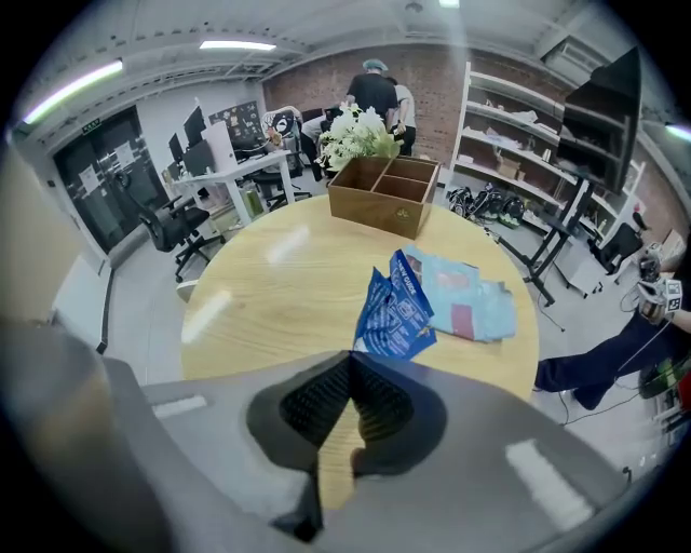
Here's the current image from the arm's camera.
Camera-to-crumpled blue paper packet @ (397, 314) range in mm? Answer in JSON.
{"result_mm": 121}
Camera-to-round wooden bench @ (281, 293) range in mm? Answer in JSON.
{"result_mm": 219}
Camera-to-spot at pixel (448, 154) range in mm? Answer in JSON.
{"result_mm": 2219}
